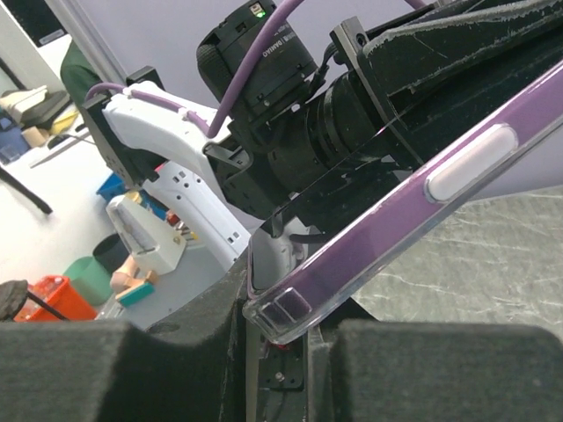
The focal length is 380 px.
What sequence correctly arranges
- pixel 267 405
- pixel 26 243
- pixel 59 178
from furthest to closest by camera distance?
1. pixel 59 178
2. pixel 26 243
3. pixel 267 405

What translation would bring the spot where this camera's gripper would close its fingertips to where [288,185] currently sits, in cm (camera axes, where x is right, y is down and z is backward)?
(0.3, -3.5, -10.6)

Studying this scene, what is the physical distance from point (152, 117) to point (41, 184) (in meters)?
2.68

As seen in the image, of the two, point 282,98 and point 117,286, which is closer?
point 282,98

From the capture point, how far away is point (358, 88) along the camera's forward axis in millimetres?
154

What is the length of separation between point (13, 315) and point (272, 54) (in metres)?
1.81

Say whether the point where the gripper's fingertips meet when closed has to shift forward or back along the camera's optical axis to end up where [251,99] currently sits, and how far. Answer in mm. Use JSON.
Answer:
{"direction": "forward", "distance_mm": 69}

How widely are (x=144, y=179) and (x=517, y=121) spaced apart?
448mm

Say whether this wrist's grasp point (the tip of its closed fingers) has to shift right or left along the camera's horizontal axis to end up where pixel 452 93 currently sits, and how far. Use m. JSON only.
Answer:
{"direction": "right", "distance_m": 0.055}

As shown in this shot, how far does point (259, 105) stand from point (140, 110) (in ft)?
0.68

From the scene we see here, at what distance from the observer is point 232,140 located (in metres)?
0.29

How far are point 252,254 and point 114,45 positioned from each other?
2.338 feet

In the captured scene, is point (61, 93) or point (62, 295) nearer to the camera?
point (62, 295)

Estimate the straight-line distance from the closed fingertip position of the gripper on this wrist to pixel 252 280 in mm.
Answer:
43

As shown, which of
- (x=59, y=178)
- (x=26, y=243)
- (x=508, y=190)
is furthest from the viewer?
(x=59, y=178)

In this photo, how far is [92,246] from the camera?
2762 mm

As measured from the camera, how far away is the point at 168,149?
0.36 metres

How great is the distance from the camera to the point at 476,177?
0.243ft

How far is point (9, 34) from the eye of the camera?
2.70 m

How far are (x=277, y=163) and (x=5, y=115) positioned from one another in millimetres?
2995

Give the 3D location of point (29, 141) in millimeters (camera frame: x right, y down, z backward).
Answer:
(-1708, -476, -2652)

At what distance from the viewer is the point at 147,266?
0.92 m

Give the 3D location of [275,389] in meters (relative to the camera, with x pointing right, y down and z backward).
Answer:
(-0.008, 0.257, -0.551)

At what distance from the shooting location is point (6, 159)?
2.52m

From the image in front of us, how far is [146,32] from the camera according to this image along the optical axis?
0.66m

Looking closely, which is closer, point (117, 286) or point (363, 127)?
point (363, 127)

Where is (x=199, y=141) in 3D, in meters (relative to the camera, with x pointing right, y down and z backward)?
(-0.069, -0.058, -0.323)
